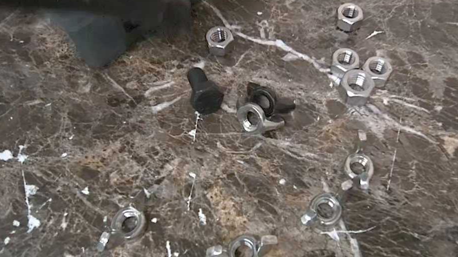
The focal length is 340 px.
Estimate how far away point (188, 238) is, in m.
0.21
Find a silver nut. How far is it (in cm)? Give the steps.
Position in the image: (357, 86)
Endpoints: (347, 105), (364, 71)
Size in the image = sqrt((364 - 347)^2 + (105 - 71)^2) = 38 px
Actual size: about 3.0 cm
Distance from the camera = focal length * actual size / size in the image = 340 * 3.0 / 38 = 26.8 cm
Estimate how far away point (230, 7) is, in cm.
30.5
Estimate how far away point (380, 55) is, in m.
0.28
